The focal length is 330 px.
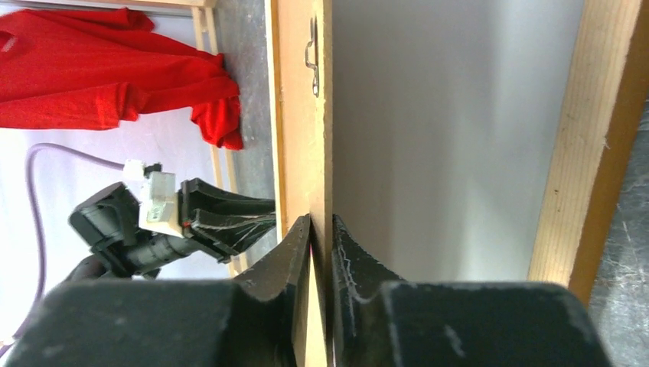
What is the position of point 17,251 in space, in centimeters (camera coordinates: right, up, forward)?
(-60.7, -13.4, 65.2)

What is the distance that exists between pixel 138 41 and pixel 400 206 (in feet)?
2.275

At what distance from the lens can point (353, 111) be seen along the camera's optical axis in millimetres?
270

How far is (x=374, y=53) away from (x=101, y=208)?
350 millimetres

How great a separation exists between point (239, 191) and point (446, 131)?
587mm

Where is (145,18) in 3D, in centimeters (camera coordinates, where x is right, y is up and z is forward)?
(-39.2, 36.6, 72.3)

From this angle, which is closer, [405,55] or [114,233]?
[405,55]

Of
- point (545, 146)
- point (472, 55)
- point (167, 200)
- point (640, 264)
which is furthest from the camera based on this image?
point (167, 200)

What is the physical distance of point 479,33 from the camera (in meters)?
0.160

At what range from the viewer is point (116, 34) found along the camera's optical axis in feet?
2.182

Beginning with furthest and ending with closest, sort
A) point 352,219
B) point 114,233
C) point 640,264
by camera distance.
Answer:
point 114,233 > point 352,219 > point 640,264

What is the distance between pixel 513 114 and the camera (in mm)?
150

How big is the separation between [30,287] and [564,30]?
91.2cm

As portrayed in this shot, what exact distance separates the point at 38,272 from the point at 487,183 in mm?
852

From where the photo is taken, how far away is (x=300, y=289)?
8.9 cm

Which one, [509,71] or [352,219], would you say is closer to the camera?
[509,71]

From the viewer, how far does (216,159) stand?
2.291 ft

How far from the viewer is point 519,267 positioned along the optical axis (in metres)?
0.159

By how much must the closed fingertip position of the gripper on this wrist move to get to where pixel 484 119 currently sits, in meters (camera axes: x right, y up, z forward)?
(0.082, 0.049, 0.015)

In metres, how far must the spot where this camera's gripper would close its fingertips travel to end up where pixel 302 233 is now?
0.033

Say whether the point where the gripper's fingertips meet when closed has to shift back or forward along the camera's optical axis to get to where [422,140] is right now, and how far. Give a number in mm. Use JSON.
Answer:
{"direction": "forward", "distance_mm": 55}

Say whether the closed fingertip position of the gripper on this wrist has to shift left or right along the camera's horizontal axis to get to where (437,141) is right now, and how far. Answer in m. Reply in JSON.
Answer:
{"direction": "right", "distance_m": 0.069}

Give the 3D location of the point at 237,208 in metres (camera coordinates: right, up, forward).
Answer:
(-0.110, -0.030, 0.426)

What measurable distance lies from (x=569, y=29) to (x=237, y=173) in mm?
641

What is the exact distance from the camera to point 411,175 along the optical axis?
8.62 inches

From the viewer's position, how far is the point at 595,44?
11.9cm

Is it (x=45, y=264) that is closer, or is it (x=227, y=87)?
(x=227, y=87)
